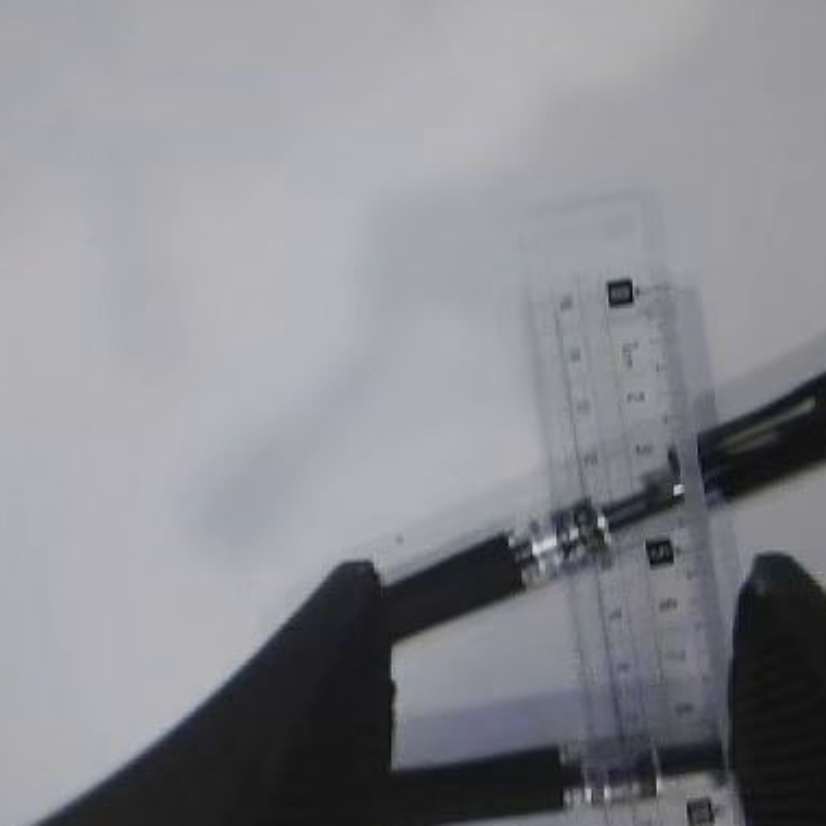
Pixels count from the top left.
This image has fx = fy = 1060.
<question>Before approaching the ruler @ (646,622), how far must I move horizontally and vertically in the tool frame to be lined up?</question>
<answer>right: 2.0 cm and down: 6.5 cm</answer>
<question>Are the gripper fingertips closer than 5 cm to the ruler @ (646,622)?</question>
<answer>no</answer>
